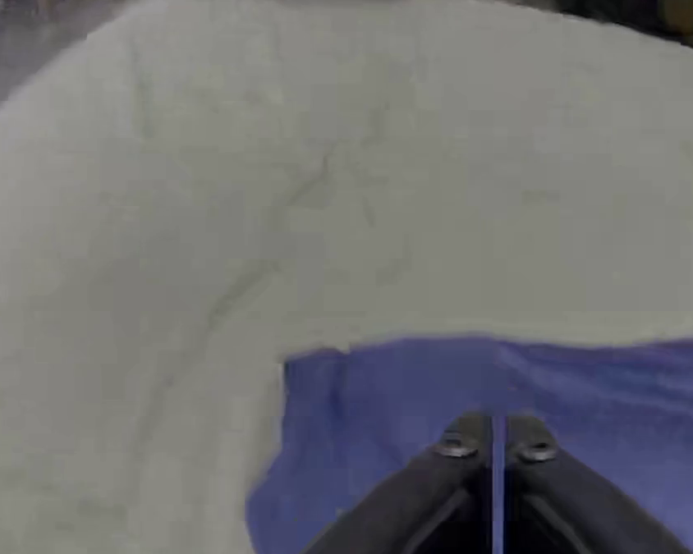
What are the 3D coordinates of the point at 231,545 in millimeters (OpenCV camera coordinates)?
(-77, 155, 250)

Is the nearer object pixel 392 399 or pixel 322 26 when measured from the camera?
pixel 392 399

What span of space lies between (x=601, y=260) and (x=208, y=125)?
444mm

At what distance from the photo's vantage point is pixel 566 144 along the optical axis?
1.664 feet

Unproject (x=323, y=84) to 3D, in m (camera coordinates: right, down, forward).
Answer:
(-0.040, -0.247, 0.584)

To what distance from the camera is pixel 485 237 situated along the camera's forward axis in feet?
1.327

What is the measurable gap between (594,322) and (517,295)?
6.8cm

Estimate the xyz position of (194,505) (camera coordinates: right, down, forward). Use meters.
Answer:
(-0.101, 0.137, 0.264)

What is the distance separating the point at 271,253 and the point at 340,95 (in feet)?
0.892

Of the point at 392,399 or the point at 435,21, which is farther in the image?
the point at 435,21

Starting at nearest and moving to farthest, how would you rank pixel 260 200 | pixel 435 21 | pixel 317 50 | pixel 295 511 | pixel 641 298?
1. pixel 295 511
2. pixel 641 298
3. pixel 260 200
4. pixel 317 50
5. pixel 435 21

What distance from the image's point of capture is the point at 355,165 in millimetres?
469

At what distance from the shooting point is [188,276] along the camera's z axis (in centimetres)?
37.6

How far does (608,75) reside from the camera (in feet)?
2.185

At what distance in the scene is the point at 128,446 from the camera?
286mm

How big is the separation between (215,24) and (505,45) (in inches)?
20.31

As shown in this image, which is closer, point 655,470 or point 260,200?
point 655,470

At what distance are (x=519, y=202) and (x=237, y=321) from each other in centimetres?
28.7

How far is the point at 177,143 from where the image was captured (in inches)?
19.33

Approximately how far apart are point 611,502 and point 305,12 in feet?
2.921

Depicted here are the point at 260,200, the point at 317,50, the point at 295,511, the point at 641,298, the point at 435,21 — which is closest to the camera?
the point at 295,511

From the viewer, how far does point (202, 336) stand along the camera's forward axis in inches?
13.45

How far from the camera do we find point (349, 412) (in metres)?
0.265
